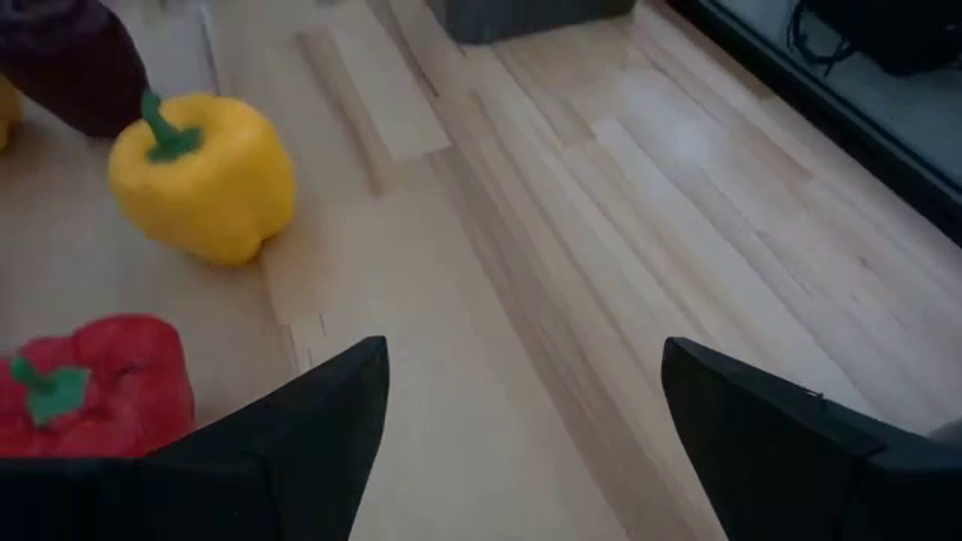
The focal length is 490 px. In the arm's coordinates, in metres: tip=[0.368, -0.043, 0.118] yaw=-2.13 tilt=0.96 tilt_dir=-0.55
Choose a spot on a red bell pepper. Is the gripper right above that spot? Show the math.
Red bell pepper: at (95, 383)
Spot straight below the gripper: (509, 480)
Error right in the picture ~ -0.144 m
Error up in the picture ~ 0.016 m
Picture right, in the arm's axes = (cos(yaw), sin(yaw)) = (cos(-2.13), sin(-2.13)) = (-0.531, -0.848)
Picture up, in the arm's axes = (-sin(yaw), cos(yaw)) = (0.848, -0.531)
Move = error right * picture right + error up * picture up = -0.144 * (-0.531, -0.848) + 0.016 * (0.848, -0.531) = (0.090, 0.114) m
New position = tip + move = (0.368, -0.043) + (0.090, 0.114) = (0.458, 0.071) m
Distance to move = sqrt(0.090**2 + 0.114**2) = 0.145 m
Lined up (within 0.02 m)? 0.145 >= 0.02, so no
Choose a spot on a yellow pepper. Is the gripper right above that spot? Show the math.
Yellow pepper: at (202, 172)
Spot straight below the gripper: (509, 480)
Error right in the picture ~ -0.138 m
Error up in the picture ~ 0.113 m
Picture right, in the arm's axes = (cos(yaw), sin(yaw)) = (cos(-2.13), sin(-2.13)) = (-0.531, -0.848)
Picture up, in the arm's axes = (-sin(yaw), cos(yaw)) = (0.848, -0.531)
Move = error right * picture right + error up * picture up = -0.138 * (-0.531, -0.848) + 0.113 * (0.848, -0.531) = (0.169, 0.057) m
New position = tip + move = (0.368, -0.043) + (0.169, 0.057) = (0.537, 0.014) m
Distance to move = sqrt(0.169**2 + 0.057**2) = 0.178 m
Lined up (within 0.02 m)? 0.178 >= 0.02, so no
